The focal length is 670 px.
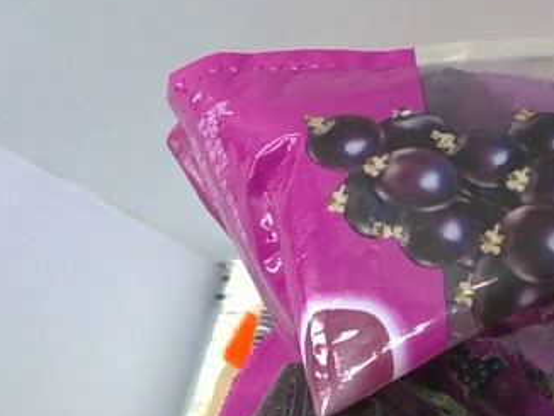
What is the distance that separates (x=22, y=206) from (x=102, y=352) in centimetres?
21.3

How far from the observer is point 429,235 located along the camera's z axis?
11.8 cm

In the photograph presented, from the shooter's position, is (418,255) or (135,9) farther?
(135,9)

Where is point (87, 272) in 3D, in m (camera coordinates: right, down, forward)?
(-0.251, 0.088, 0.918)

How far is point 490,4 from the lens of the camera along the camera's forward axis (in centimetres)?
48.7

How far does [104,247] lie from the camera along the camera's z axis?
3.094ft

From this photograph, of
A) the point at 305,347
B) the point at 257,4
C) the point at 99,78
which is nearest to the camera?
the point at 305,347

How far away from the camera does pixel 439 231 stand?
0.12 metres

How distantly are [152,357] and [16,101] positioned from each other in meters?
0.38

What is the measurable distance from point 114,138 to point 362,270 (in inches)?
28.31

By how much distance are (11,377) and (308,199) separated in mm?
798

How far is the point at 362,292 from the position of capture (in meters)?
0.11

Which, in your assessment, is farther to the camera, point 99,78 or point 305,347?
point 99,78

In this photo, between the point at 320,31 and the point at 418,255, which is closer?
the point at 418,255

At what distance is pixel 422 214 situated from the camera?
0.398ft

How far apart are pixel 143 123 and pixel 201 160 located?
2.065ft

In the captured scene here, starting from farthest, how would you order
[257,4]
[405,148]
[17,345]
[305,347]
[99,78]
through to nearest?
1. [17,345]
2. [99,78]
3. [257,4]
4. [405,148]
5. [305,347]

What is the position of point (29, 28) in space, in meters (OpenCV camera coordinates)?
(-0.225, -0.163, 0.663)

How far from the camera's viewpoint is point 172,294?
0.99 meters

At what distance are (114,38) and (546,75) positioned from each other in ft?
1.78

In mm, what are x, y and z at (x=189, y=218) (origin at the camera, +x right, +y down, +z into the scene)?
(-118, 16, 942)

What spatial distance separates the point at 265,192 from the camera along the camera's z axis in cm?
13.3

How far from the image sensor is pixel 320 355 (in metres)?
0.11
